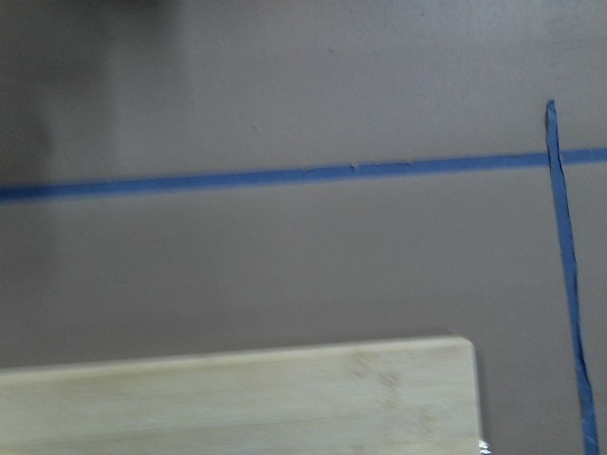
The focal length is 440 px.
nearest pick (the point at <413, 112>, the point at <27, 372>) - the point at <27, 372>
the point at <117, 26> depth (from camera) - 287 millimetres
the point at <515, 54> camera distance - 307 millimetres
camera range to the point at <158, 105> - 283 millimetres
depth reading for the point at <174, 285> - 272 millimetres
